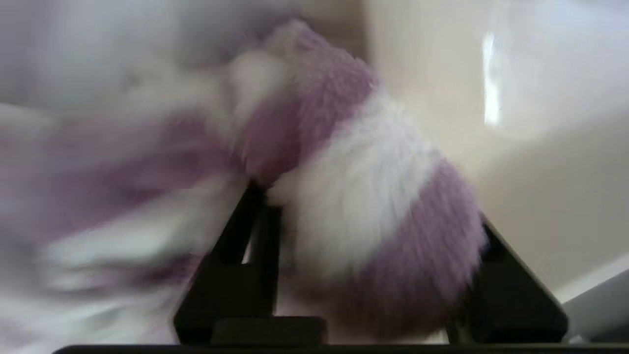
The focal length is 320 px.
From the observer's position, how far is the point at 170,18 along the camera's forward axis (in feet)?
0.40

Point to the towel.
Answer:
(374,216)
